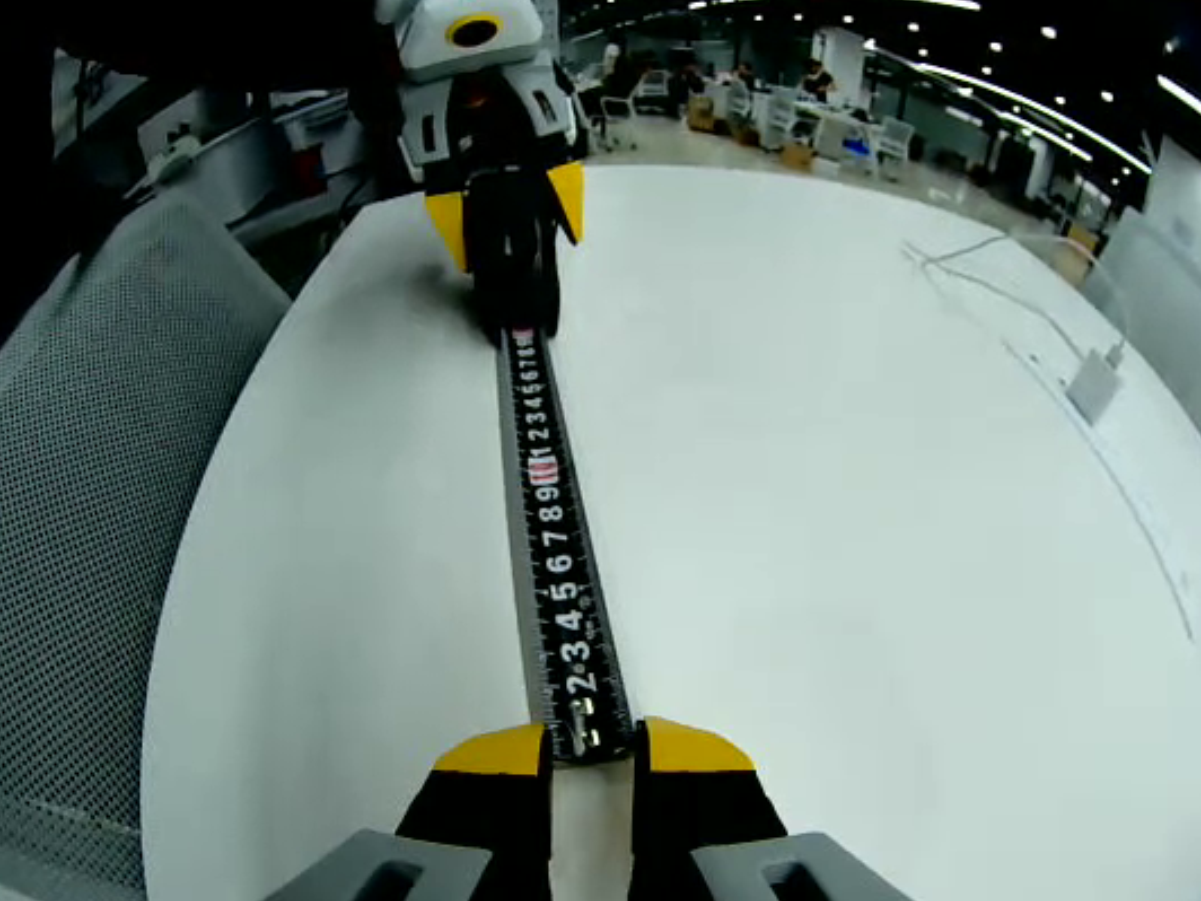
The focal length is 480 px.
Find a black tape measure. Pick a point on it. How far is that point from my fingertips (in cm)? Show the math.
Where the fingertips would meet: at (605, 708), depth ≈ 12.5 cm
Black tape measure: at (585, 714), depth ≈ 12.2 cm
Ahead = object depth - fingertip depth = 12.2 - 12.5 = -0.3 cm
Right of the fingertips ≈ -0.5 cm
Down from the fingertips ≈ 0.0 cm
Total distance = √(ahead² + right² + down²) = √((-0.3)² + (-0.5)² + 0.0²) = 0.6 cm
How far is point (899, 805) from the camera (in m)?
0.103
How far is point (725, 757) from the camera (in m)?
0.082
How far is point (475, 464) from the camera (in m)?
0.192
